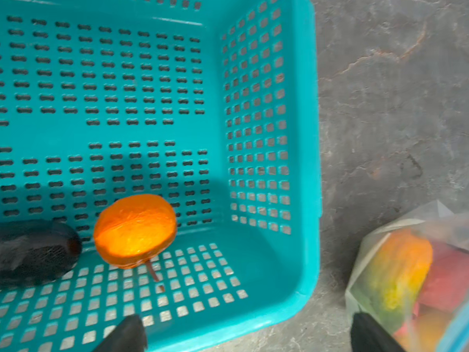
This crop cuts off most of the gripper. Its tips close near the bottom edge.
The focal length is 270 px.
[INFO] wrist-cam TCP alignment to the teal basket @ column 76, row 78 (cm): left by 13.3 and up by 6.1
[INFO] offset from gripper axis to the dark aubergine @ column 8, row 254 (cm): left by 15.3 and down by 3.1
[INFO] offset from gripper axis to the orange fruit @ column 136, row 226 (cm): left by 7.2 and down by 2.3
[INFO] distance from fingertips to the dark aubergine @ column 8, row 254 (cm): 17.3
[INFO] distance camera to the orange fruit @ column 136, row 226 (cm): 18.6
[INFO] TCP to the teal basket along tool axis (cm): 16.8
